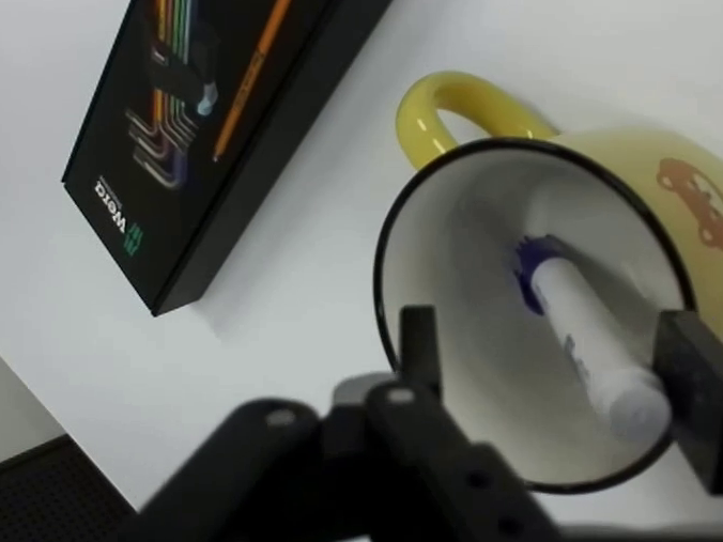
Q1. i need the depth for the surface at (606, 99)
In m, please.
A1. 0.261

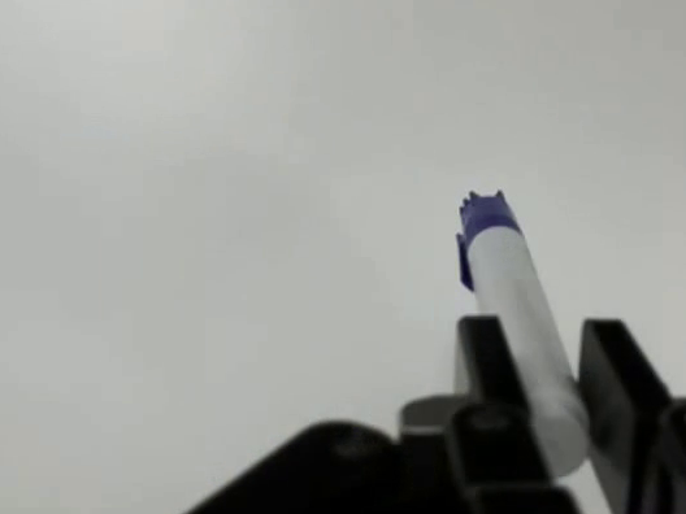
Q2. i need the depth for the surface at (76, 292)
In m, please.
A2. 0.408

